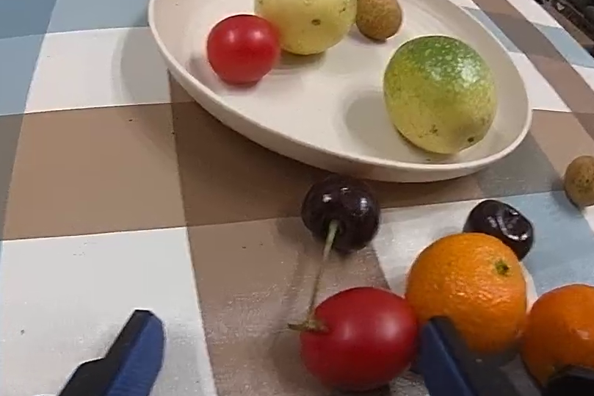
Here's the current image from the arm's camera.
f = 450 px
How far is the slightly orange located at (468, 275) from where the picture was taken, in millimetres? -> Around 122 millimetres.
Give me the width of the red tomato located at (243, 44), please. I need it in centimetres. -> My estimate is 3.1 centimetres.
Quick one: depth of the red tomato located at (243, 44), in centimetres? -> Looks like 17.9 centimetres.
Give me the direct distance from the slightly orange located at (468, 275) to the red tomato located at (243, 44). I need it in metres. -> Approximately 0.125 metres.
